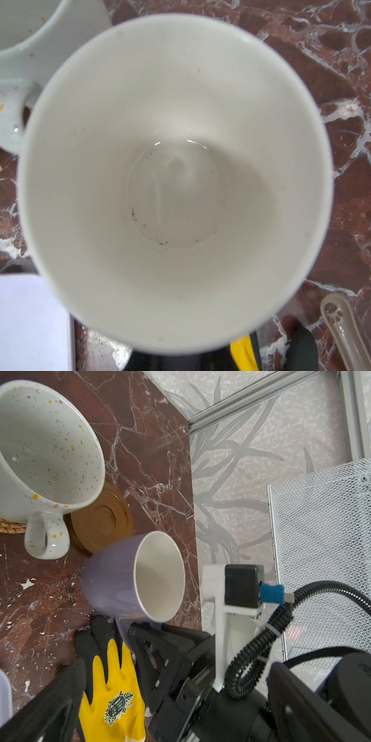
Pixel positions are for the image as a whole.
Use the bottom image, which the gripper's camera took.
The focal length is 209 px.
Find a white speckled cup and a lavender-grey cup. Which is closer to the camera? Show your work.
White speckled cup: at (30, 452), depth ≈ 22.9 cm
Lavender-grey cup: at (117, 583), depth ≈ 19.3 cm
Comparison: 19.3 < 22.9
Closer: lavender-grey cup
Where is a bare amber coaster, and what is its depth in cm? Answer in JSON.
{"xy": [101, 521], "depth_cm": 31.0}
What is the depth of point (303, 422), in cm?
50.3
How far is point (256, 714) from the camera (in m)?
0.152
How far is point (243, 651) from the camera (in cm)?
14.9
